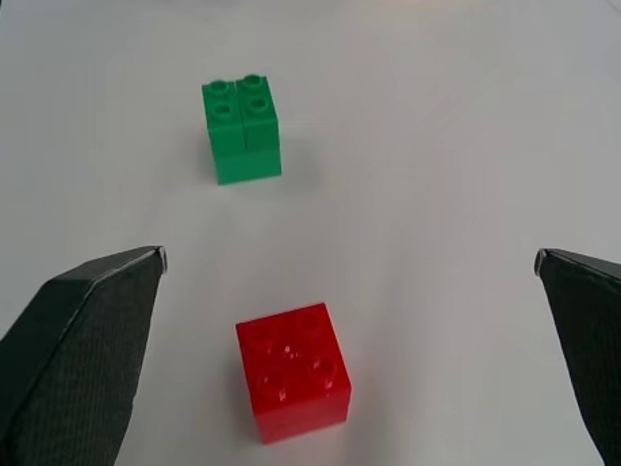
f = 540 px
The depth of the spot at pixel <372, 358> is 7.9 in.
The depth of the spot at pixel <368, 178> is 10.0 in.
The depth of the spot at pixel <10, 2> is 13.4 in.
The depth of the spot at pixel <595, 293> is 3.2 in.
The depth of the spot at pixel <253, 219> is 9.4 in.
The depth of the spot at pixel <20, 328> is 2.6 in.
